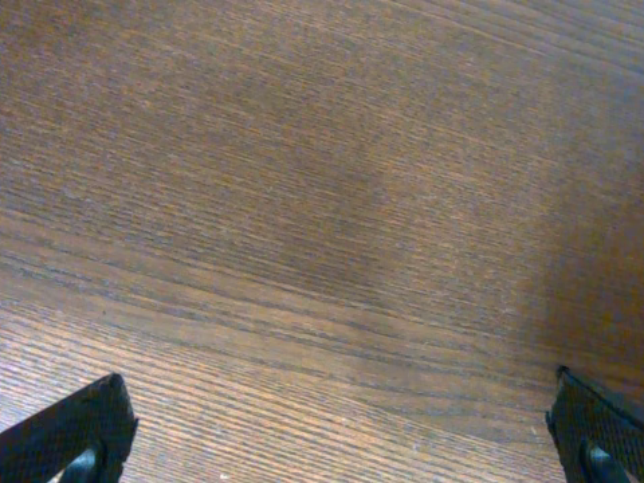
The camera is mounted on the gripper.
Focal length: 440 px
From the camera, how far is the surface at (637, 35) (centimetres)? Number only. 20.0
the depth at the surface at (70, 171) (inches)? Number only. 7.0
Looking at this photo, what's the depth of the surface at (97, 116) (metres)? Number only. 0.183
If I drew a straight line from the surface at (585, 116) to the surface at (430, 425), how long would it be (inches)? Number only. 5.9
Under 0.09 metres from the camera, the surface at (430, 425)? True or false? false
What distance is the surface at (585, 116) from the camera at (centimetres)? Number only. 18.9
